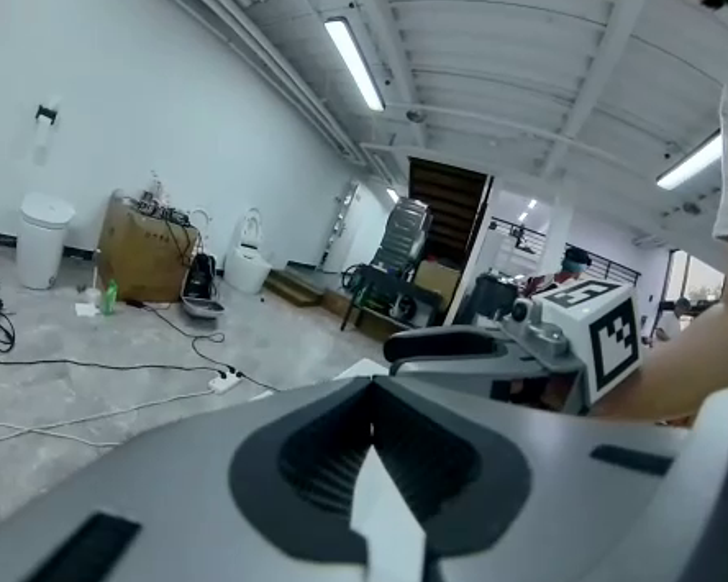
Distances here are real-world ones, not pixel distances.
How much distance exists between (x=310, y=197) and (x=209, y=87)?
2.283 metres

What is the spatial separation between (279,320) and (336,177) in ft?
9.637

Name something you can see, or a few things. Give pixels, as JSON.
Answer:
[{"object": "bottle", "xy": [107, 300]}]

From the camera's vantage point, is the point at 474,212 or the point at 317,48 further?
the point at 474,212

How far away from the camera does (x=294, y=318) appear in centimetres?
272.4

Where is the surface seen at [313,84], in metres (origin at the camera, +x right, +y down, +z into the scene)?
(-0.673, -2.687, 2.550)

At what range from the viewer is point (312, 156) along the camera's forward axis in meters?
3.447

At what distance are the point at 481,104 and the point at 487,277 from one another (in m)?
2.094

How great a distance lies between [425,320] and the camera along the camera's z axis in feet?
10.497

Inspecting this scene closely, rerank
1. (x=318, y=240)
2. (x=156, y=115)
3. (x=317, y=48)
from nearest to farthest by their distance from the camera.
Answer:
(x=156, y=115), (x=317, y=48), (x=318, y=240)

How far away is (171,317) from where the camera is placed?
5.214 ft

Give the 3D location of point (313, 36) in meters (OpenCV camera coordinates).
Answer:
(-0.521, -2.533, 1.705)

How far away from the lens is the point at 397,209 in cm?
349.4

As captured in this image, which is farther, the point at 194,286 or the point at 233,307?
the point at 233,307

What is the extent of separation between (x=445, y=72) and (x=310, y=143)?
223.5cm

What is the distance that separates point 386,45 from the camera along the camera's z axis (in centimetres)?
147.2

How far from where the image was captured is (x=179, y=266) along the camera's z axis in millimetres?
1711

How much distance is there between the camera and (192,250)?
69.06 inches
